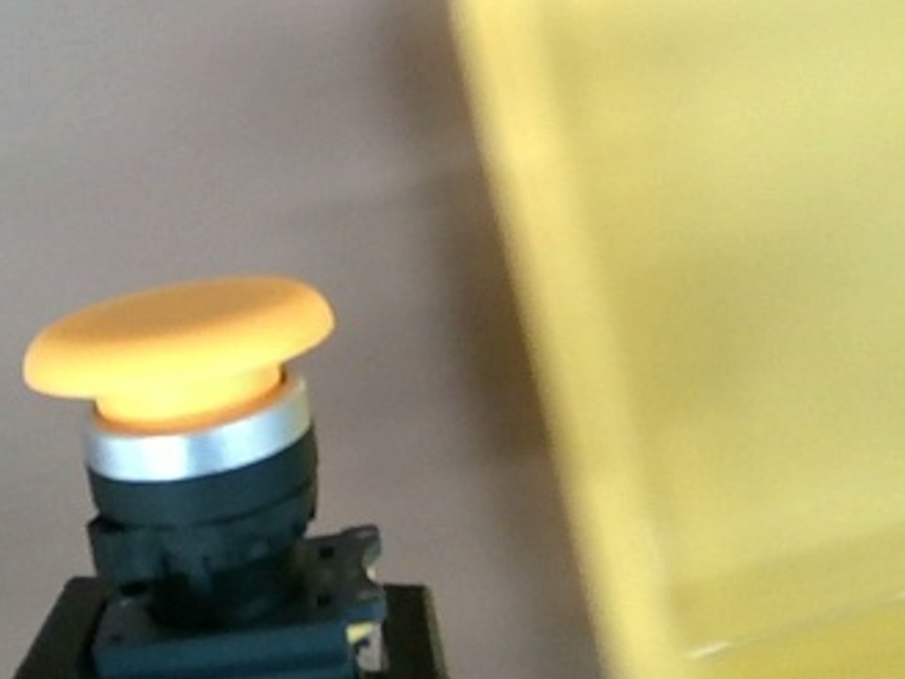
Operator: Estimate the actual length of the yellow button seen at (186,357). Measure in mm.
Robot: It measures roughly 38 mm.
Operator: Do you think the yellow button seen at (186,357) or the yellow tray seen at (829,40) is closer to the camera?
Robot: The yellow button is in front.
